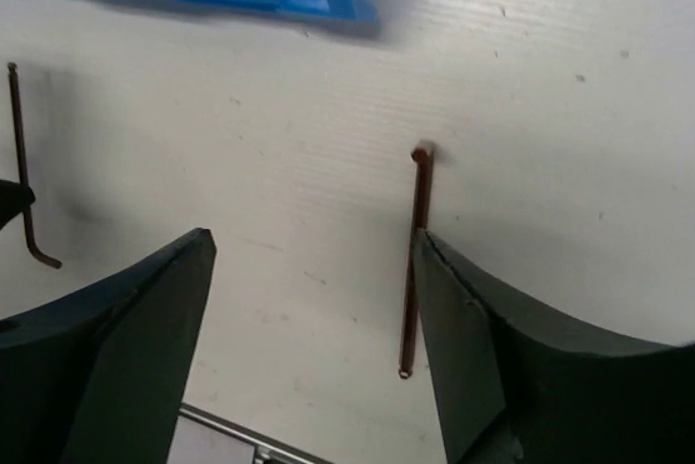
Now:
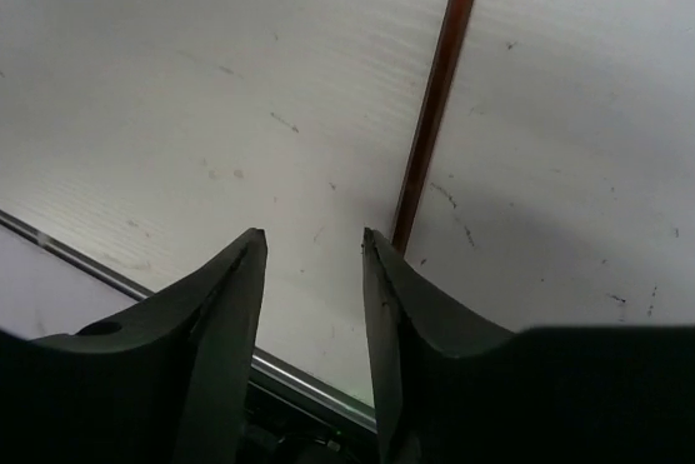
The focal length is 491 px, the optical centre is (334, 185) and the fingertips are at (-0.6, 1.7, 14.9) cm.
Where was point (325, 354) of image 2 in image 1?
[364, 450]
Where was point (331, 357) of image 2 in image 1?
[368, 452]
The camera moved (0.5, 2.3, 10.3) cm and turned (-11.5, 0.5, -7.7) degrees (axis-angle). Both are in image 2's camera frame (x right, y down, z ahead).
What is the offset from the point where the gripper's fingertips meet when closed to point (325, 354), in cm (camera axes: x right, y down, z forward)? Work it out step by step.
Same point in image 1: (364, 450)
Lens distortion: small, but the point shifts too little to triangulate reliably
Estimated depth ~ 27.6 cm
Right of the camera = (x - centre x) * depth / focal length = (325 - 334) * 27.6 / 491 = -0.5 cm
Down from the camera = (y - centre y) * depth / focal length = (354 - 185) * 27.6 / 491 = 9.5 cm
Offset = (right, down, depth) - fingertips = (-0.5, 9.5, 27.6) - (-0.6, 1.7, 14.9) = (0.1, 7.8, 12.7) cm
Is that point where the fingertips would close? no
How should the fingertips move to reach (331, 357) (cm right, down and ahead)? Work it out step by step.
Same point in image 1: (368, 452)
Lens distortion: small, but the point shifts too little to triangulate reliably
Estimated depth ~ 27.6 cm
Right of the camera = (x - centre x) * depth / focal length = (331 - 334) * 27.6 / 491 = -0.2 cm
Down from the camera = (y - centre y) * depth / focal length = (357 - 185) * 27.6 / 491 = 9.7 cm
Offset = (right, down, depth) - fingertips = (-0.2, 9.7, 27.6) - (-0.6, 1.7, 14.9) = (0.4, 8.0, 12.7) cm
Is that point where the fingertips would close? no
